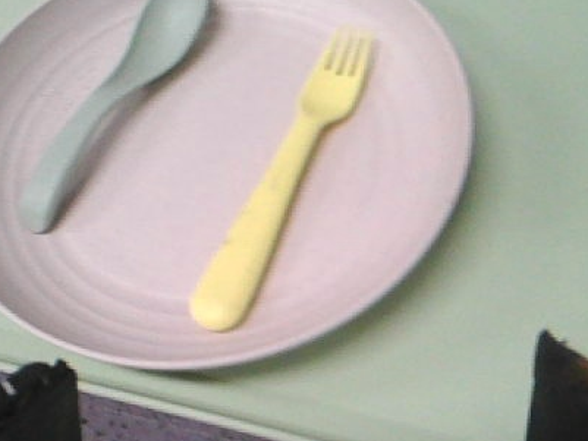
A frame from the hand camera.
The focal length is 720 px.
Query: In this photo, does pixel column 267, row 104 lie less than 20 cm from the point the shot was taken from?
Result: no
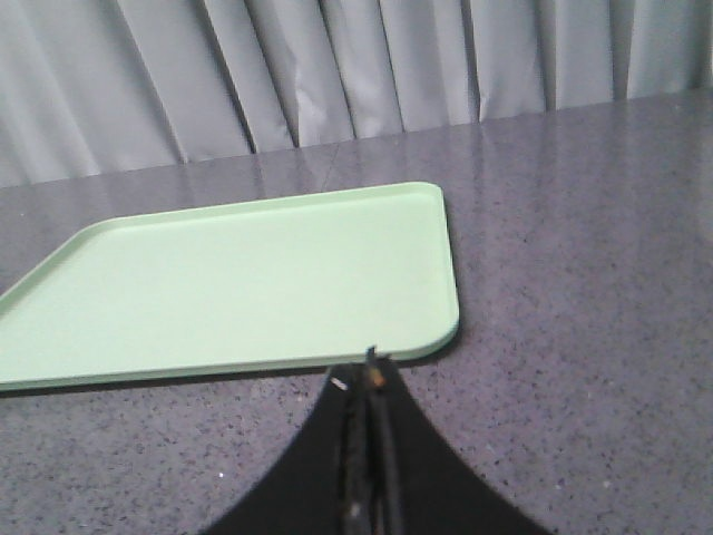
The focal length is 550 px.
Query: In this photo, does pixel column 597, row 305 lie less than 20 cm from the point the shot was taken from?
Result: no
